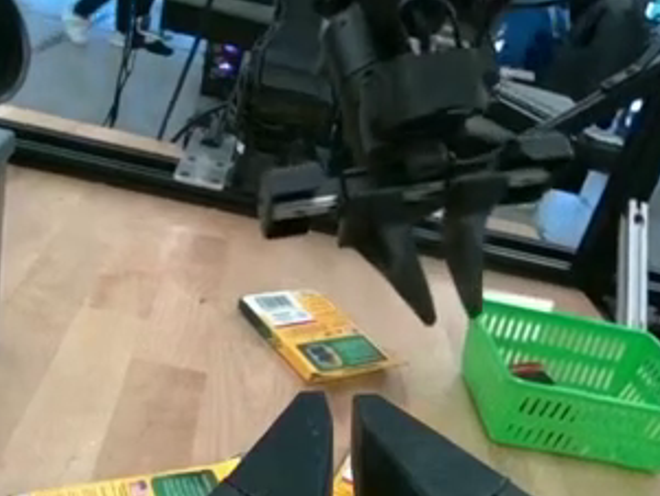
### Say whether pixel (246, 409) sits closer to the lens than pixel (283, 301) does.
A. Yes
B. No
A.

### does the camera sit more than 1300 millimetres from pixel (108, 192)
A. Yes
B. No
B.

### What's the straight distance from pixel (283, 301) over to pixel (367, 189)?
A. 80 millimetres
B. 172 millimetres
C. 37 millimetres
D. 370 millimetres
B.

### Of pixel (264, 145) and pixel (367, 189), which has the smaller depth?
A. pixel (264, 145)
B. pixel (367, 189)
B.

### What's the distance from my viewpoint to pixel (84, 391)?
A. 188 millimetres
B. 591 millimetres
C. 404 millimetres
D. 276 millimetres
C.

